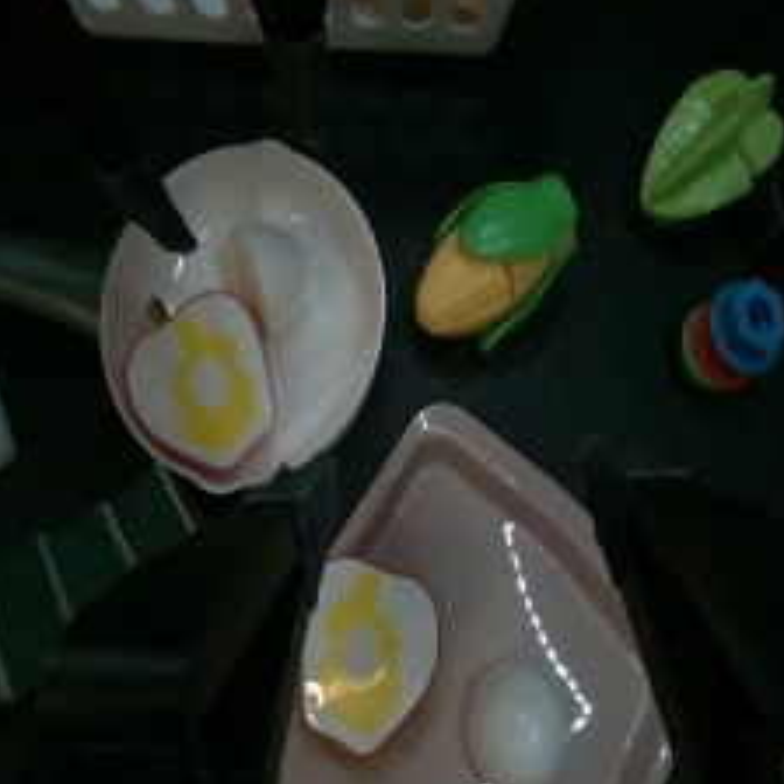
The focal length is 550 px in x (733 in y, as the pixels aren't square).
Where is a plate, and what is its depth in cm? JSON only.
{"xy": [264, 215], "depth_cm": 26.3}
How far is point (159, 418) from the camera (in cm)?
22.2
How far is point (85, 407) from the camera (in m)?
0.244
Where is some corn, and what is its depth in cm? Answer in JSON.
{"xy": [502, 257], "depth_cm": 24.3}
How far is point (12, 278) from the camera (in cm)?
23.3
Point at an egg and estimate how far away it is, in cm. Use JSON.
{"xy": [512, 719], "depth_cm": 21.0}
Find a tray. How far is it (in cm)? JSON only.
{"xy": [509, 544], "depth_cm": 24.5}
